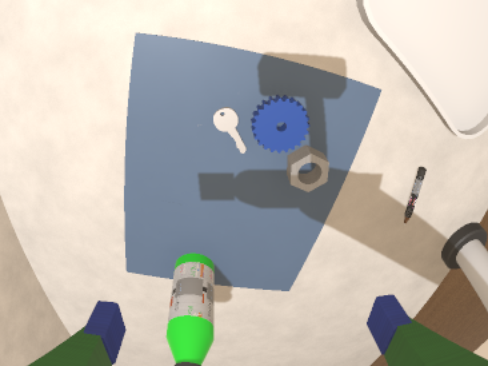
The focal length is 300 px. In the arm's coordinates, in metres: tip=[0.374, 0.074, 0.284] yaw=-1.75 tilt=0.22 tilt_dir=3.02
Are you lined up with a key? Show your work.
Key: at (228, 124)
Where the gripper would land: (233, 130)
Offset right in the image ≈ -0.005 m
Offset up in the image ≈ 0.005 m
Image right, in the arm's axes = (cos(yaw), sin(yaw)) = (cos(-1.75), sin(-1.75)) = (-0.178, -0.984)
Image up, in the arm's axes = (-sin(yaw), cos(yaw)) = (0.984, -0.178)
Move = offset right × image right + offset up × image up = -0.005 × (-0.178, -0.984) + 0.005 × (0.984, -0.178) = (0.006, 0.004) m
Goal = tip + move = (0.374, 0.074) + (0.006, 0.004) = (0.380, 0.078) m
Distance to move = √(0.006² + 0.004²) = 0.007 m
Lined up (within 0.02 m)? 0.007 < 0.02, so yes
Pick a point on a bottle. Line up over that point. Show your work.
Bottle: at (191, 315)
Where the gripper would land: (233, 130)
Offset right in the image ≈ -0.046 m
Offset up in the image ≈ -0.166 m
Image right, in the arm's axes = (cos(yaw), sin(yaw)) = (cos(-1.75), sin(-1.75)) = (-0.178, -0.984)
Image up, in the arm's axes = (-sin(yaw), cos(yaw)) = (0.984, -0.178)
Move = offset right × image right + offset up × image up = -0.046 × (-0.178, -0.984) + (-0.166) × (0.984, -0.178) = (-0.155, 0.075) m
Goal = tip + move = (0.374, 0.074) + (-0.155, 0.075) = (0.219, 0.149) m
Distance to move = √((-0.155)² + 0.075²) = 0.172 m
Lined up before moving (within 0.02 m)? 0.172 ≥ 0.02, so no
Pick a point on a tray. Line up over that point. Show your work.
Tray: at (454, 11)
Where the gripper would land: (233, 130)
Offset right in the image ≈ 0.222 m
Offset up in the image ≈ 0.146 m
Image right, in the arm's axes = (cos(yaw), sin(yaw)) = (cos(-1.75), sin(-1.75)) = (-0.178, -0.984)
Image up, in the arm's axes = (-sin(yaw), cos(yaw)) = (0.984, -0.178)
Move = offset right × image right + offset up × image up = 0.222 × (-0.178, -0.984) + 0.146 × (0.984, -0.178) = (0.104, -0.244) m
Goal = tip + move = (0.374, 0.074) + (0.104, -0.244) = (0.478, -0.170) m
Distance to move = √(0.104² + (-0.244)²) = 0.265 m
Lined up before moving (within 0.02 m)? 0.265 ≥ 0.02, so no
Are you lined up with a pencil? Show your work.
Pencil: at (415, 193)
Where the gripper would land: (233, 130)
Offset right in the image ≈ 0.224 m
Offset up in the image ≈ -0.072 m
Image right, in the arm's axes = (cos(yaw), sin(yaw)) = (cos(-1.75), sin(-1.75)) = (-0.178, -0.984)
Image up, in the arm's axes = (-sin(yaw), cos(yaw)) = (0.984, -0.178)
Move = offset right × image right + offset up × image up = 0.224 × (-0.178, -0.984) + (-0.072) × (0.984, -0.178) = (-0.111, -0.208) m
Goal = tip + move = (0.374, 0.074) + (-0.111, -0.208) = (0.263, -0.134) m
Distance to move = √((-0.111)² + (-0.208)²) = 0.236 m
Lined up (within 0.02 m)? 0.236 ≥ 0.02, so no
